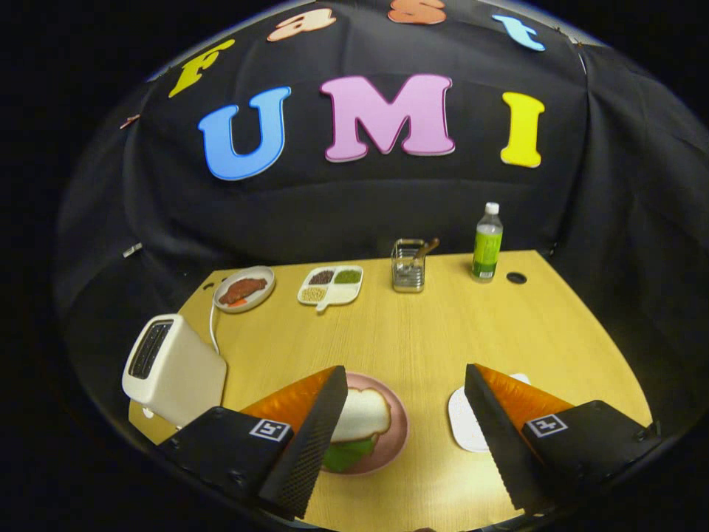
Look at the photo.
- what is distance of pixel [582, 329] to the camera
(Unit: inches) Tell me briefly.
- Pixel [582, 329] lies at roughly 12.4 in from the camera.
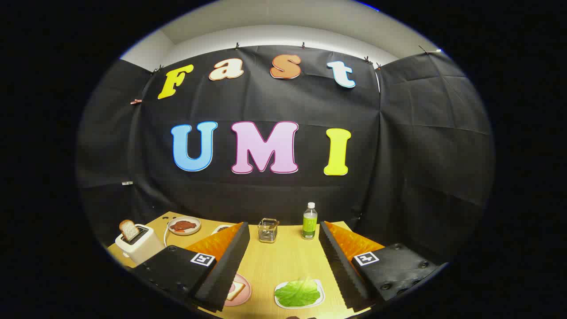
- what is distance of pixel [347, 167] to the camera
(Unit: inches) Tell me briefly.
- Pixel [347, 167] lies at roughly 33.9 in from the camera.
